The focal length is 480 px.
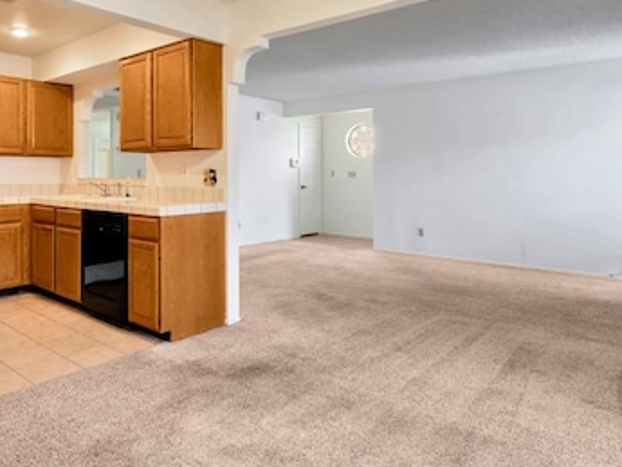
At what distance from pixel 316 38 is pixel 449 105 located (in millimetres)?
3004

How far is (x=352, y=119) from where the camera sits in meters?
9.34

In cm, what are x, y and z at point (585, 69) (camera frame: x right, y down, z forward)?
(307, -194, 623)

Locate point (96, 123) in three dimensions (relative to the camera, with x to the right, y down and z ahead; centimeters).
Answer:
(-248, -127, 510)

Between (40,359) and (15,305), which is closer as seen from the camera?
(40,359)

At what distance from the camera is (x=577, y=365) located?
330 cm

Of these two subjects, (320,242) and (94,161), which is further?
(320,242)

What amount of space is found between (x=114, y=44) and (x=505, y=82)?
5001 mm

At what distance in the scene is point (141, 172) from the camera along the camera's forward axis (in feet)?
15.4

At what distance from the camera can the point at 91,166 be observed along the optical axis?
4.96 m

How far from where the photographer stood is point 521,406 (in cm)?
264

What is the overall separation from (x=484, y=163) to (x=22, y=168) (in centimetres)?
579

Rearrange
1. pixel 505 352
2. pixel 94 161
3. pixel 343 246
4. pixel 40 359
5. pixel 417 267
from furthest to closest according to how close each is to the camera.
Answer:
pixel 343 246, pixel 417 267, pixel 94 161, pixel 505 352, pixel 40 359

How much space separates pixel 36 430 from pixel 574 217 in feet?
20.5

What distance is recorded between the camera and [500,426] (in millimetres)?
2408

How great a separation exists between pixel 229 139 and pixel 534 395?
245 cm

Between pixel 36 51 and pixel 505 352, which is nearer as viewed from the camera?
pixel 505 352

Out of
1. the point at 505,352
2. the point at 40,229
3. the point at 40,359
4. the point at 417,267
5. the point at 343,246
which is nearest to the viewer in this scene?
the point at 40,359

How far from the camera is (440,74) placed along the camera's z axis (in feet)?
21.8

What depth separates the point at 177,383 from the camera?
255 cm

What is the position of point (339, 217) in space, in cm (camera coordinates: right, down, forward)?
(46, -34, 957)

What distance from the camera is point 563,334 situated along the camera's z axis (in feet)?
12.9

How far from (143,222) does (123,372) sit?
3.39ft
